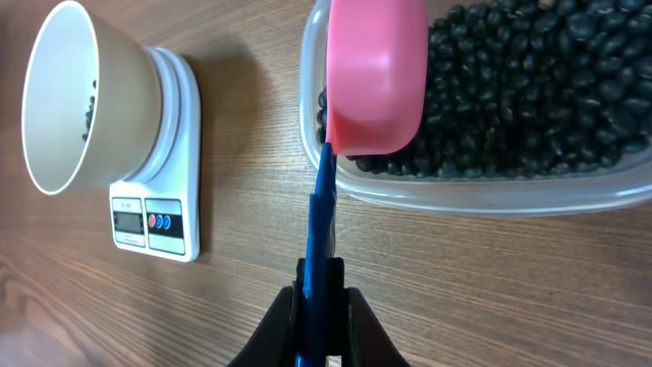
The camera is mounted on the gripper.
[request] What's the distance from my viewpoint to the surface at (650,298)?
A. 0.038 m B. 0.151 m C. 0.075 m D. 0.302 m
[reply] B
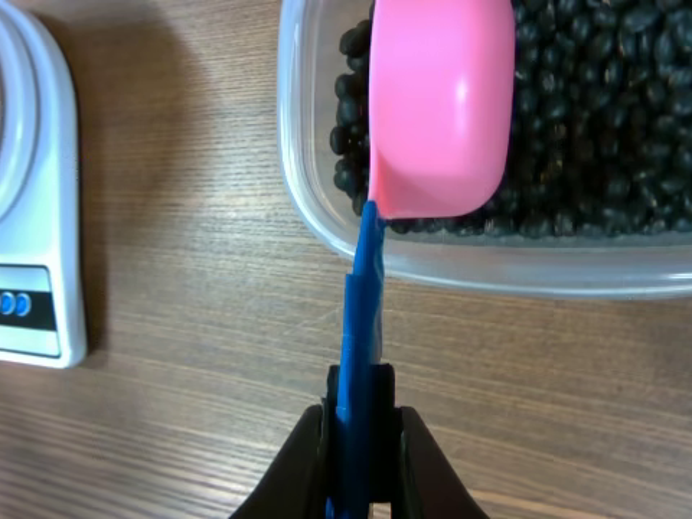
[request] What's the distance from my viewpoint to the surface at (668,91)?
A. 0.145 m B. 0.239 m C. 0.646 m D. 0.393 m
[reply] A
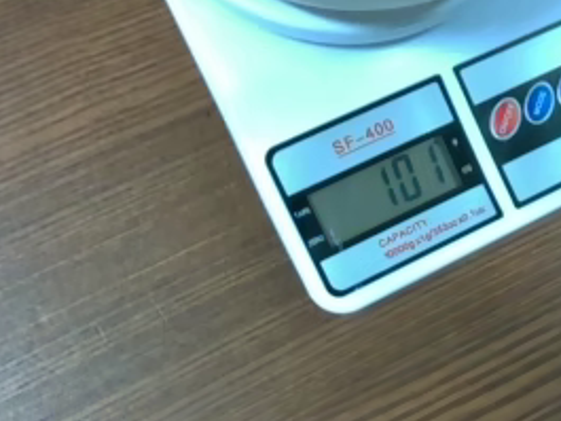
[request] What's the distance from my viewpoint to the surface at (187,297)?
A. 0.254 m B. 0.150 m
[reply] A
